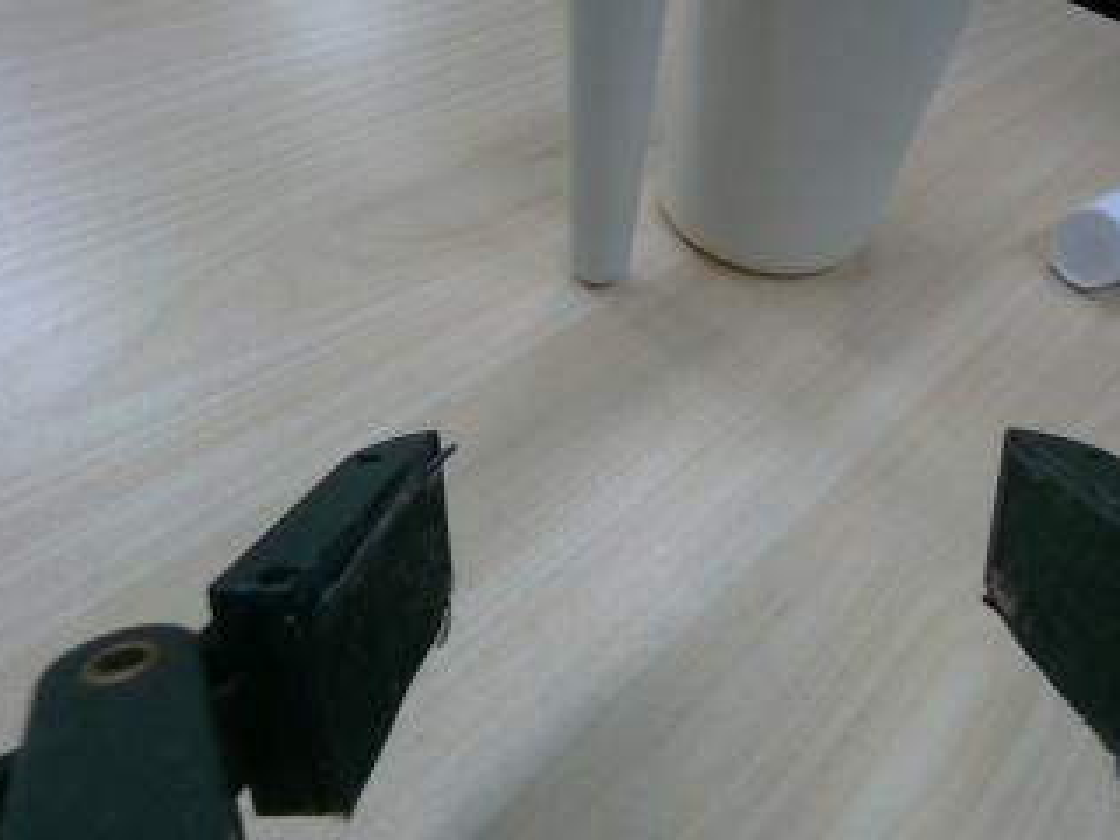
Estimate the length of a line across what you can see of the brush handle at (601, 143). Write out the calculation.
Physical size ≈ 1.8 cm
Opposite edges: (572, 143), (645, 143)
Apparent size = 645 - 572 = 73 px
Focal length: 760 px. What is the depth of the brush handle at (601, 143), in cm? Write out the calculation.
Depth = focal length · physical size / apparent size = 760 · 1.8 / 73 = 18.7 cm
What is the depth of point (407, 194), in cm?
23.5
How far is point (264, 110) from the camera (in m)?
0.25
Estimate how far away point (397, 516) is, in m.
0.08
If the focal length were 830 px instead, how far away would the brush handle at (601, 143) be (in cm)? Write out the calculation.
Depth = focal length · physical size / apparent size = 830 · 1.8 / 73 = 20.5 cm
